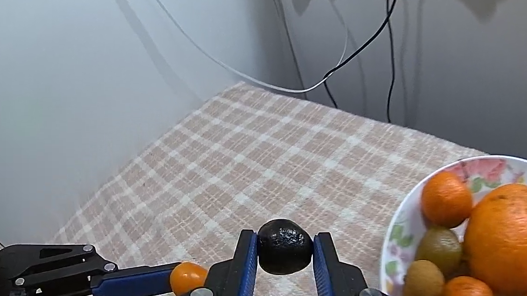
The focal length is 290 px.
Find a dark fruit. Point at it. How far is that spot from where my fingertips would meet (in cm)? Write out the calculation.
Where the fingertips would meet: pixel (283, 248), depth ≈ 12.9 cm
Dark fruit: pixel (284, 252), depth ≈ 11.2 cm
Ahead = object depth - fingertip depth = 11.2 - 12.9 = -1.7 cm
Right of the fingertips ≈ 0.0 cm
Down from the fingertips ≈ -0.3 cm
Total distance = √(ahead² + right² + down²) = √((-1.7)² + 0.0² + (-0.3)²) = 1.7 cm
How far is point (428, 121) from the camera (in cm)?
43.2
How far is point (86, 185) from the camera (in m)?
0.35
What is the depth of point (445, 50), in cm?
33.3
